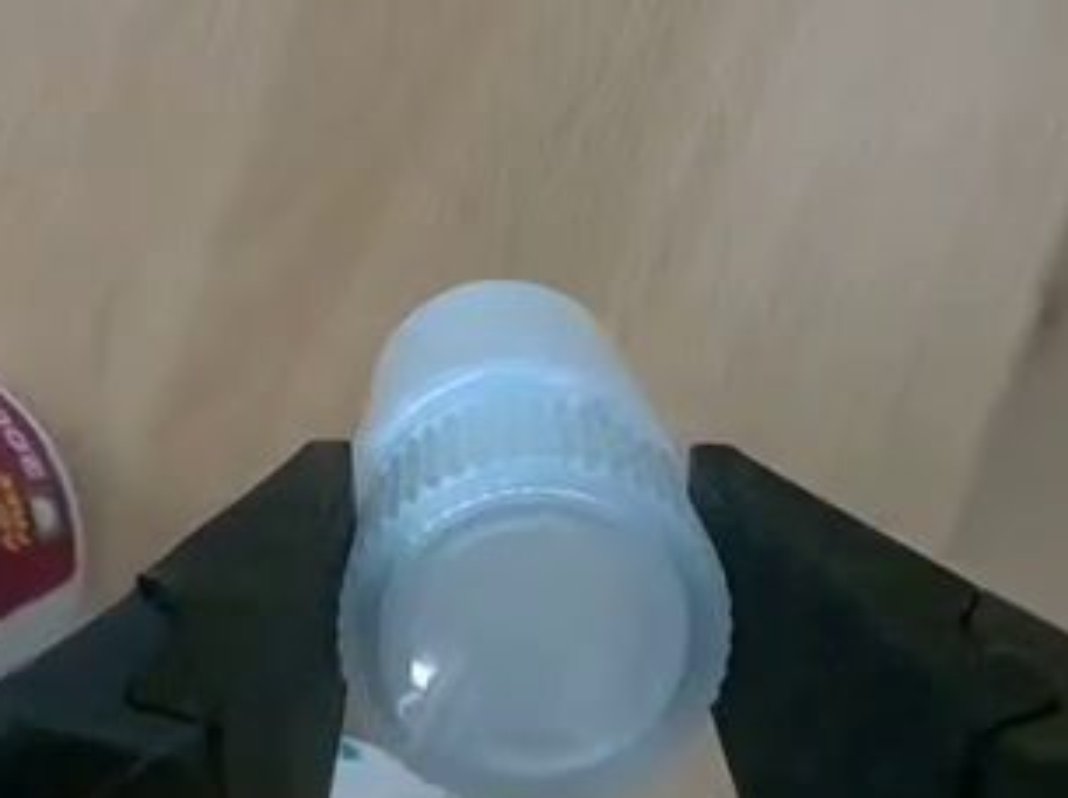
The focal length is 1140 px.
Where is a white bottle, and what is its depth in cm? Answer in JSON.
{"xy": [534, 593], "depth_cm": 8.5}
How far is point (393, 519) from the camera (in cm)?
8.7
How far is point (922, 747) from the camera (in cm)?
6.3
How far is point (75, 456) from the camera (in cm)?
18.4
